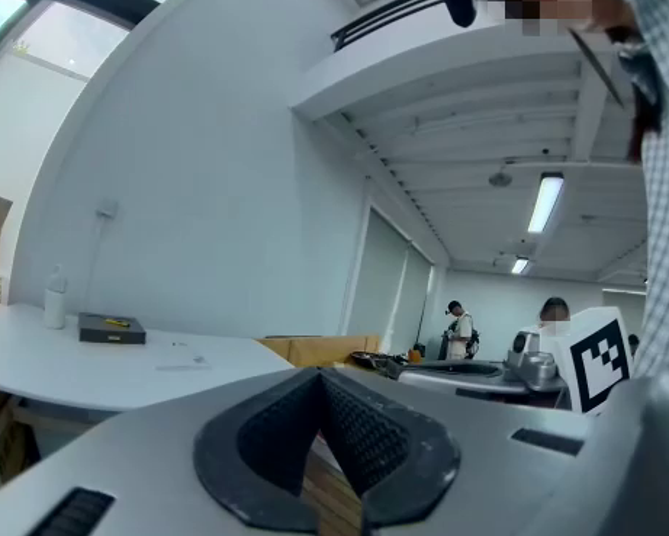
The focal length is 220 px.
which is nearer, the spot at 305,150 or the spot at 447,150 the spot at 305,150
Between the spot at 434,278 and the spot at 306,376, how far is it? approximately 550 centimeters
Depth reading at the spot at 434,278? approximately 504 centimeters
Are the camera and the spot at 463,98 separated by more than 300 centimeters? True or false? false
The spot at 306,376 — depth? approximately 10 centimeters
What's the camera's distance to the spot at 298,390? approximately 9 centimeters
